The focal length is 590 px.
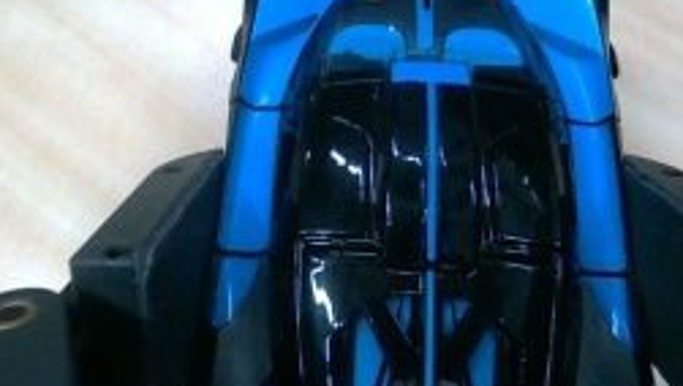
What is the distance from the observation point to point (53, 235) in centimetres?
15.0

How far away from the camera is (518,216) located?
0.074 metres

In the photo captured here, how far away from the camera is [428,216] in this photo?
0.072 metres

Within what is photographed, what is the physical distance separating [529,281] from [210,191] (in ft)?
0.143

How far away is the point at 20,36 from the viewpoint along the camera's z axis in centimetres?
17.2

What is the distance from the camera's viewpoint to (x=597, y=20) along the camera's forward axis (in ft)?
0.293

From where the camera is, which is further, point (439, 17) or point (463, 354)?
point (439, 17)

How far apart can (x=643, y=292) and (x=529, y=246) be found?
0.021 metres

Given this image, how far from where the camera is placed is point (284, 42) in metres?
0.090

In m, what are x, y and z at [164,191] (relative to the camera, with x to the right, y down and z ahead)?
(-0.023, 0.000, 0.079)

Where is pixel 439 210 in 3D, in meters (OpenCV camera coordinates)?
(0.012, 0.002, 0.072)

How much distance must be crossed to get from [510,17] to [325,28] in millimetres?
28

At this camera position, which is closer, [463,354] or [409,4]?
[463,354]

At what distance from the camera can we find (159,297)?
0.219 feet

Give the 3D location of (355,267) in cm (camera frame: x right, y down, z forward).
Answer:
(0.2, 0.9, 7.2)

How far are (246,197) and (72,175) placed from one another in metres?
0.092

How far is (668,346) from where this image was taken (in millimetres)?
76

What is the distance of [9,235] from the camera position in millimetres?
150

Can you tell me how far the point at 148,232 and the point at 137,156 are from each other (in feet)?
0.313

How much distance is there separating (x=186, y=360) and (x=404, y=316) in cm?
2.8
